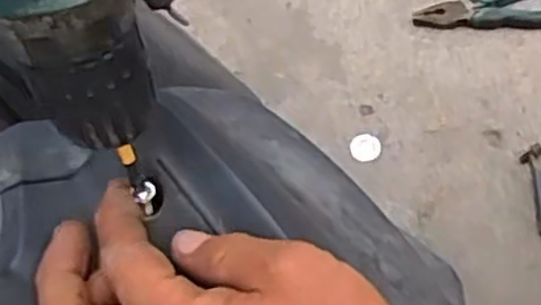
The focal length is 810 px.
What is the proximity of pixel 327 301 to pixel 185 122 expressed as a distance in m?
0.125

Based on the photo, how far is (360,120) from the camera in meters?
0.782

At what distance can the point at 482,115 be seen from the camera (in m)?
0.758

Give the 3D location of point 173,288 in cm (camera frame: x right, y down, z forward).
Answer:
(-3.3, 4.7, 29.7)

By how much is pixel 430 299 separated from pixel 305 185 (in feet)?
0.303

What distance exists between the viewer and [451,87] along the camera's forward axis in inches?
30.61

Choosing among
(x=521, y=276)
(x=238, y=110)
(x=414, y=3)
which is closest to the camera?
(x=238, y=110)

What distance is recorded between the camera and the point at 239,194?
370 mm

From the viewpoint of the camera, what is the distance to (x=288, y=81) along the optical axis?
0.816 meters

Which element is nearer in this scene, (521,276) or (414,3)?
(521,276)

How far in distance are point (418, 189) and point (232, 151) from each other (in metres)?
0.393

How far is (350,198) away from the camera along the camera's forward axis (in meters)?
0.416

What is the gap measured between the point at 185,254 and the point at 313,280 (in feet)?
0.215

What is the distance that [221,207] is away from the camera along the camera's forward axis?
36.3 cm

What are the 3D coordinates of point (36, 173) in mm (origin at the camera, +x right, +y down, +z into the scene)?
(-96, 8, 361)

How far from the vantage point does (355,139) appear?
2.527ft

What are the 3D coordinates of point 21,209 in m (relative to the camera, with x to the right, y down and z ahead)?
(-0.099, 0.022, 0.353)

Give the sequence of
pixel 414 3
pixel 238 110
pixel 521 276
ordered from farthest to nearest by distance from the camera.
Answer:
pixel 414 3 > pixel 521 276 > pixel 238 110

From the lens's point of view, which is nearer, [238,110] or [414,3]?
[238,110]

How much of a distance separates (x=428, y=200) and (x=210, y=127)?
0.399 metres

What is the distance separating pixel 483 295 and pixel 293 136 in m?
0.342

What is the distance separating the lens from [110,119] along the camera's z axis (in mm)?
285
